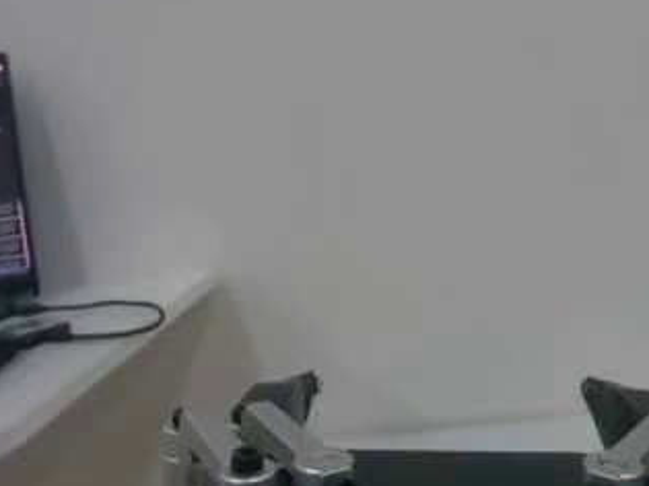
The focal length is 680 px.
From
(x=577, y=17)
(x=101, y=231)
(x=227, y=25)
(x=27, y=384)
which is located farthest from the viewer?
(x=101, y=231)

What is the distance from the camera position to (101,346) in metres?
0.561

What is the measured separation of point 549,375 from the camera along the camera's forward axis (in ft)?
2.281

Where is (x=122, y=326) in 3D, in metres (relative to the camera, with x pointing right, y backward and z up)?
(-0.164, -0.597, -0.069)

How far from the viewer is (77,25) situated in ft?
2.408

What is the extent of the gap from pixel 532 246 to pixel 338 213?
20.3 centimetres

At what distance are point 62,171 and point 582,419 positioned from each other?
24.04 inches

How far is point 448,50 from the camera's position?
2.142 feet

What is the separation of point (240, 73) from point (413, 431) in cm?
42.0

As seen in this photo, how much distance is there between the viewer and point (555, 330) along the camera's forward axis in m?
0.684

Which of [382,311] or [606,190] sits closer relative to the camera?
[606,190]

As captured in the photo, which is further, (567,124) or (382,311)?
(382,311)

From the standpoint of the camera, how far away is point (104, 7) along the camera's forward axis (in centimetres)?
72.3

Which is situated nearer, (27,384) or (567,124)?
(27,384)

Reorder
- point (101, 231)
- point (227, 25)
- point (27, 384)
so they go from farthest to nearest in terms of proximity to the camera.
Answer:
point (101, 231), point (227, 25), point (27, 384)

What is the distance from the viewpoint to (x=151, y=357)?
0.797 m

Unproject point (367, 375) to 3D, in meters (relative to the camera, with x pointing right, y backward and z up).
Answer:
(0.050, -0.742, -0.144)

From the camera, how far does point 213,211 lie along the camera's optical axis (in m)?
0.743

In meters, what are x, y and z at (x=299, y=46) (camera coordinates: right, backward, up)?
(-0.023, -0.685, 0.197)

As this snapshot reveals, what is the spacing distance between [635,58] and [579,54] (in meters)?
0.054

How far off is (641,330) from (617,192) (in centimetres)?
14.7

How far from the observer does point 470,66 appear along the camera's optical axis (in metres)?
0.651

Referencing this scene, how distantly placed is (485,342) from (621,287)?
0.152m
